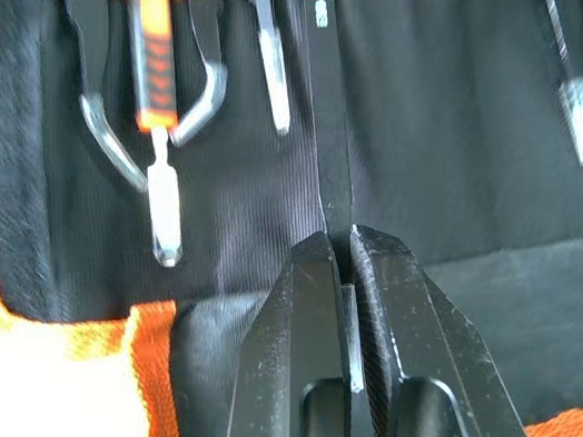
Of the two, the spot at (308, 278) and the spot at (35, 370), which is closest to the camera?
Of the spot at (308, 278) and the spot at (35, 370), the one in front from the camera's view is the spot at (308, 278).
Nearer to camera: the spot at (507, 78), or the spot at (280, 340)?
Depth-wise, of the spot at (507, 78) and the spot at (280, 340), the nearer is the spot at (280, 340).
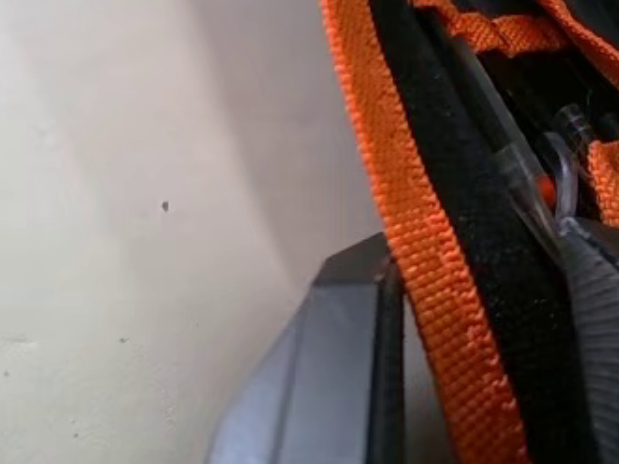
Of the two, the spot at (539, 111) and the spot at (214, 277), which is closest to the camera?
Of the spot at (539, 111) and the spot at (214, 277), the one in front from the camera's view is the spot at (214, 277).
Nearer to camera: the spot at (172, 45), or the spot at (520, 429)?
Depth-wise, of the spot at (172, 45) and the spot at (520, 429), the nearer is the spot at (520, 429).
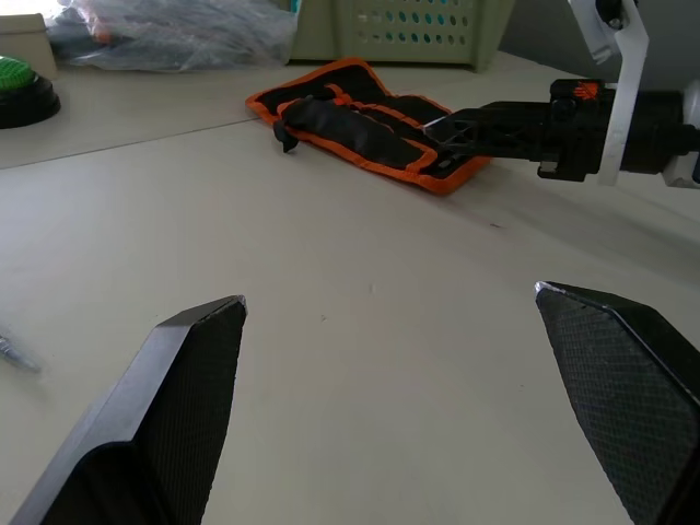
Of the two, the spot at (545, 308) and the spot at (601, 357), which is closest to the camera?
Of the spot at (545, 308) and the spot at (601, 357), the one in front from the camera's view is the spot at (601, 357).
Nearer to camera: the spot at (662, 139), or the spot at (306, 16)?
Depth-wise, of the spot at (662, 139) and the spot at (306, 16), the nearer is the spot at (662, 139).
